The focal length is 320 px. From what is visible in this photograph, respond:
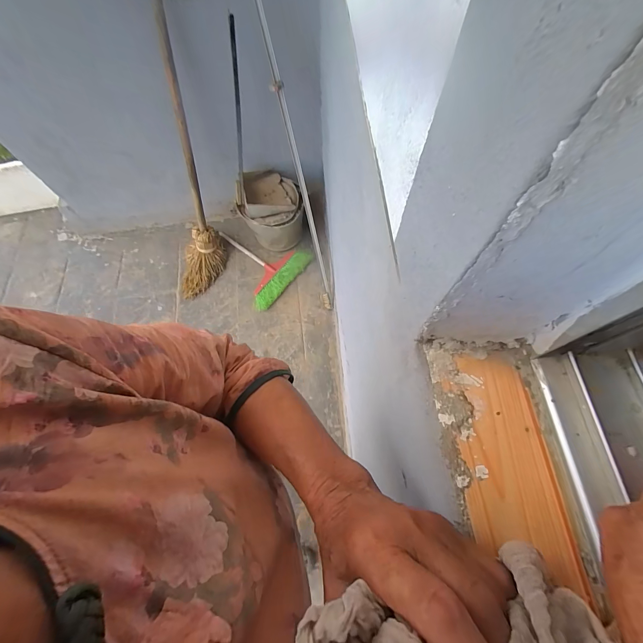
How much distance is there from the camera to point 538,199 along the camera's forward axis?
0.127m

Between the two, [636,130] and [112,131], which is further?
[112,131]

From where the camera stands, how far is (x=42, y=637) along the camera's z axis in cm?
12.7

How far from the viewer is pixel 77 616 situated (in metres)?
0.132

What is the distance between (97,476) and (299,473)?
13.3 centimetres

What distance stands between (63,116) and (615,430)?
1864 millimetres

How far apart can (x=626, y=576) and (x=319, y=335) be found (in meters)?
1.403

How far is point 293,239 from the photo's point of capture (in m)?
1.660

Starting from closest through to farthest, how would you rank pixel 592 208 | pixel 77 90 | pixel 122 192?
pixel 592 208 → pixel 77 90 → pixel 122 192

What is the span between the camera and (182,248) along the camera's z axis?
1809 millimetres

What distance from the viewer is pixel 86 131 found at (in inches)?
52.80

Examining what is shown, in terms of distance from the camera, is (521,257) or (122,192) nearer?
(521,257)

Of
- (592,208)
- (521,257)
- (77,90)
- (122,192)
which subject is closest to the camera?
(592,208)

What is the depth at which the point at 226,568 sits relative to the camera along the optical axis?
19.6cm

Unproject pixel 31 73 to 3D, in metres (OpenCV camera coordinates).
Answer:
(-1.051, -0.898, 1.161)

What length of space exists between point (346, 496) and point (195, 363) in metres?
0.169

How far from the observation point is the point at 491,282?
0.607 ft

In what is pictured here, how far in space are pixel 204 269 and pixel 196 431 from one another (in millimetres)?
1574

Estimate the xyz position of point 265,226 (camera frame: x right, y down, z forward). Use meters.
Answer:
(-0.276, -0.466, 1.569)

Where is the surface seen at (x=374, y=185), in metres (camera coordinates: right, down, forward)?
(0.245, -0.630, 1.483)

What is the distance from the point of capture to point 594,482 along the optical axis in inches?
8.73

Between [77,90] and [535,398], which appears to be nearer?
[535,398]

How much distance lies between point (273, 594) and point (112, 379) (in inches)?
7.42
